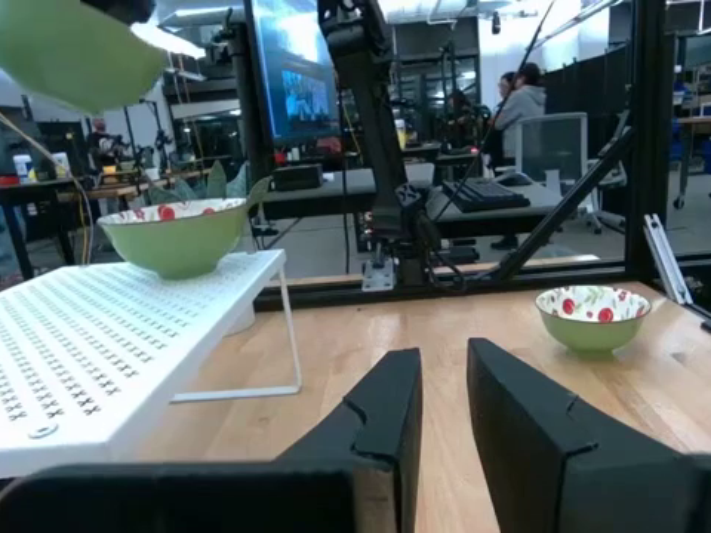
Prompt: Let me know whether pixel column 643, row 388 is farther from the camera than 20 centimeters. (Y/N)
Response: Y

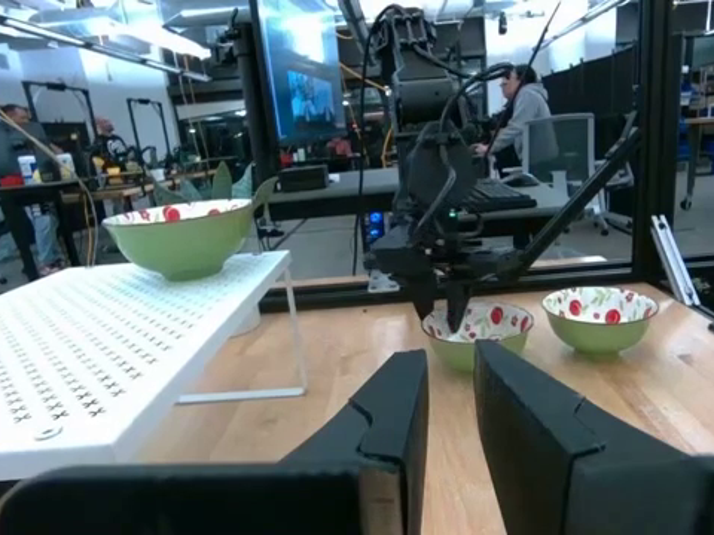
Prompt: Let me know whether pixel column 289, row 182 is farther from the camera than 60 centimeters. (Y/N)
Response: Y

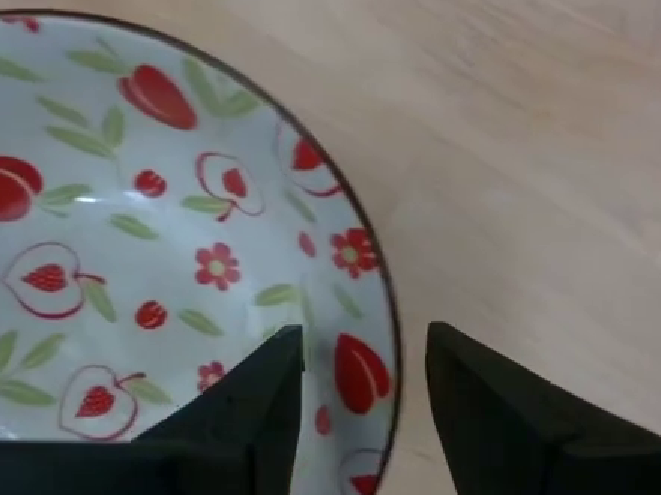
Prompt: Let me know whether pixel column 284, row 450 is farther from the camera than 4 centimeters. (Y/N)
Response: Y

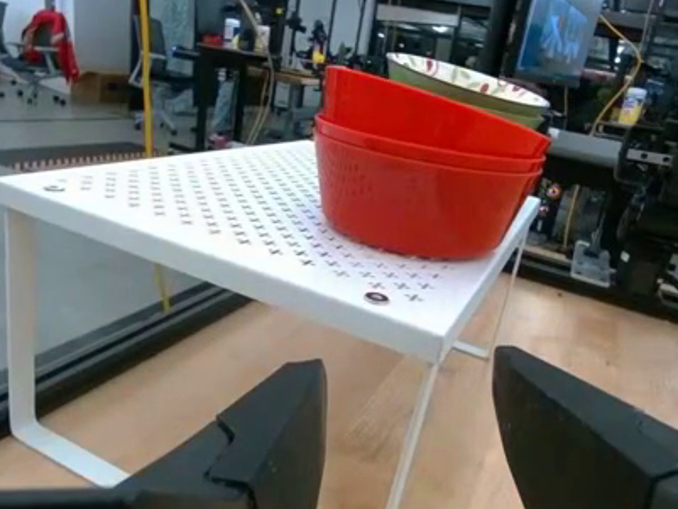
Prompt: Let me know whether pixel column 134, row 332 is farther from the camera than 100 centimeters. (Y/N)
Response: N

